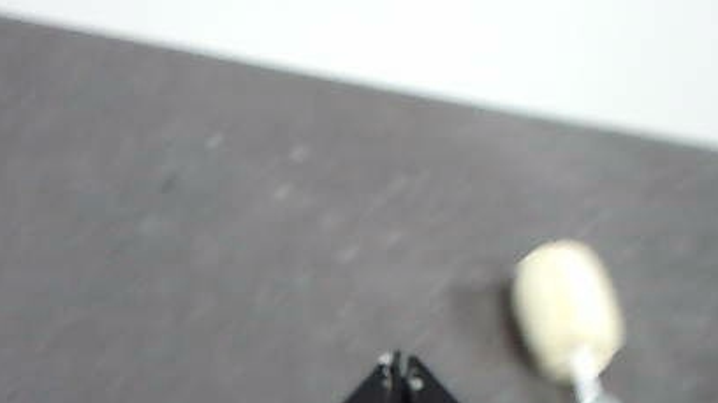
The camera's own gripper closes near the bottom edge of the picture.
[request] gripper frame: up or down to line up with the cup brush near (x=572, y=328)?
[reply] down
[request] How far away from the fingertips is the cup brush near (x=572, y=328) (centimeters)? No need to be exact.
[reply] 32 centimetres
